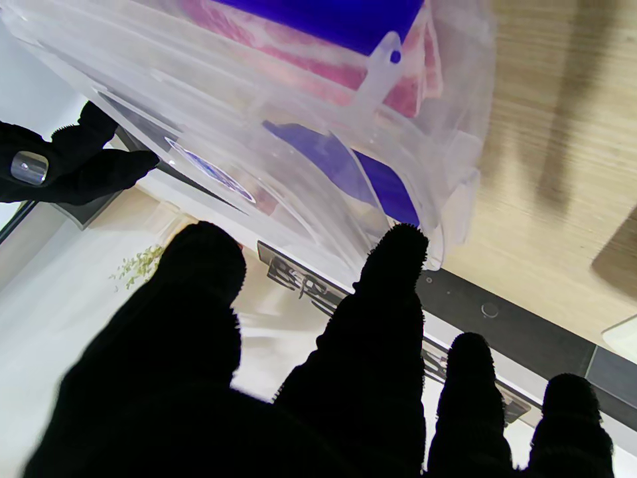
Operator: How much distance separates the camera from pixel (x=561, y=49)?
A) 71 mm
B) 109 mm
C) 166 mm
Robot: B
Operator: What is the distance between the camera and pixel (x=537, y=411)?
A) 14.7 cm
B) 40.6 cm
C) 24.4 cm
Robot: B
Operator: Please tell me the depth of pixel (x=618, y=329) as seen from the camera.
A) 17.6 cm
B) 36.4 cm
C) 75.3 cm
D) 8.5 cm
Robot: A
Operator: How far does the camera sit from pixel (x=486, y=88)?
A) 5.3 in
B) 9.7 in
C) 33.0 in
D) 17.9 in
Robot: A
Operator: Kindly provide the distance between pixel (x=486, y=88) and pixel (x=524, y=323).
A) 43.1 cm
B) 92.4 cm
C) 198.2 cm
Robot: A
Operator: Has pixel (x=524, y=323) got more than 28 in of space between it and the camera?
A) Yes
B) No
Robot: B
